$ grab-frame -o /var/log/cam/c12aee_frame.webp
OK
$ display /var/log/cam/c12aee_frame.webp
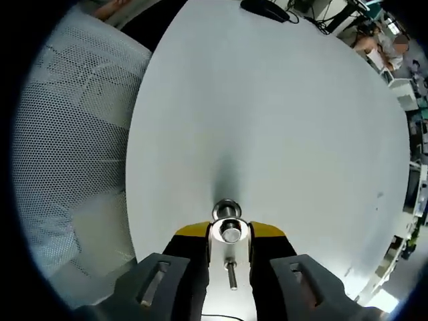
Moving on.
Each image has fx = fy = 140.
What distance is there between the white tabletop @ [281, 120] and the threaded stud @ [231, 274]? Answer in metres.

0.229 m

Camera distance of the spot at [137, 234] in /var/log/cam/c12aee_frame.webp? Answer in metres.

0.177 m

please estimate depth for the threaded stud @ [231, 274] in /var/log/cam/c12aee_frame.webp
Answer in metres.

0.151 m

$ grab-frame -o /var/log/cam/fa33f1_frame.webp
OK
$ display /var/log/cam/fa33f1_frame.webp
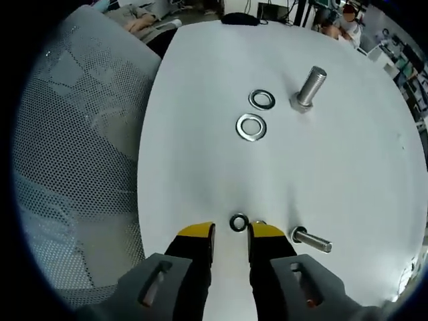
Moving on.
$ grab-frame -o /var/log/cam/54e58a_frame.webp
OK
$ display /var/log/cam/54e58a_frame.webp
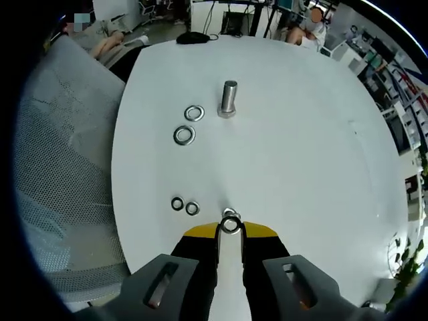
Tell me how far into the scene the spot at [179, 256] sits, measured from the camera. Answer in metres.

0.062 m

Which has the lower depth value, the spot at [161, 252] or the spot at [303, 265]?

the spot at [303, 265]

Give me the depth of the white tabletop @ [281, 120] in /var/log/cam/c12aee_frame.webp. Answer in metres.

0.183 m

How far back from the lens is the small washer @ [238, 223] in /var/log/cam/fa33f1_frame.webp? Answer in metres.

0.135 m

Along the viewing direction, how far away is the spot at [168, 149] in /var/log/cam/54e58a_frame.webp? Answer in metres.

0.213 m

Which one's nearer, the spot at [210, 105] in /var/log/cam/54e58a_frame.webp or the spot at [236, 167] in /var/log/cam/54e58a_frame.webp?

the spot at [236, 167] in /var/log/cam/54e58a_frame.webp

